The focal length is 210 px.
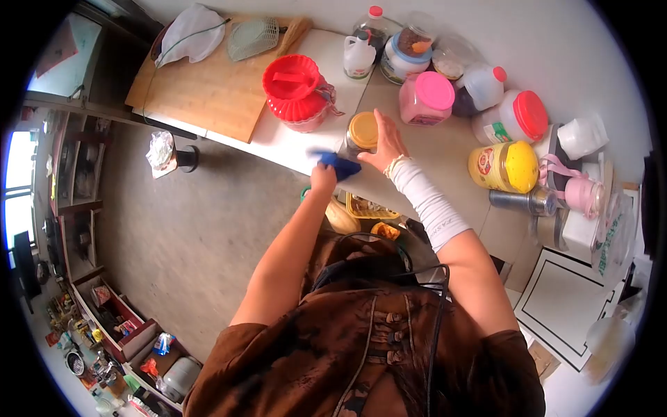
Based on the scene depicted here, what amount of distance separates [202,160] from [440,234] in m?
1.568

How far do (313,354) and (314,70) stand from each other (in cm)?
51.0

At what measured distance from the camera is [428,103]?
478mm

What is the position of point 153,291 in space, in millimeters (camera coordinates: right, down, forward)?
(-1844, 881, 1479)

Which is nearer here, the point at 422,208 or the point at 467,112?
the point at 422,208

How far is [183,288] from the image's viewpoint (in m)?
1.479

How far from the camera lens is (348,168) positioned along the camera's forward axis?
604mm

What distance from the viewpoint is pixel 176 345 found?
5.027 ft

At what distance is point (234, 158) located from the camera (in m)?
1.332

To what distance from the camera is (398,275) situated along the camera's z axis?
0.425 metres

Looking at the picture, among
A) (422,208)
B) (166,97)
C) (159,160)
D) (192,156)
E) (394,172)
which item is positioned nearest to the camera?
(422,208)

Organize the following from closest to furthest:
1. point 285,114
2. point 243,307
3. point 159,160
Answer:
point 243,307 < point 285,114 < point 159,160

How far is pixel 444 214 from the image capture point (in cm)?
32.7

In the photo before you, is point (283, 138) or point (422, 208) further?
point (283, 138)

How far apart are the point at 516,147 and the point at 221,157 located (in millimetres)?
1582

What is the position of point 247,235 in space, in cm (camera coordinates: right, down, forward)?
(-57.4, 19.9, 136.2)

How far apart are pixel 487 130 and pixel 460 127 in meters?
0.136

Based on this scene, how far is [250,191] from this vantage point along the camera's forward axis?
1.349m

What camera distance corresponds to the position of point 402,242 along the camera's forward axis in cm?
127.0

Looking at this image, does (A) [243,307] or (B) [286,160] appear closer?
(A) [243,307]

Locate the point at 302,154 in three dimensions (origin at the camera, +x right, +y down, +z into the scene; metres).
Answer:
(-0.093, -0.158, 0.637)

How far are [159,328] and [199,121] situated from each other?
99.10 inches

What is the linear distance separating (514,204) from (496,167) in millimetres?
161
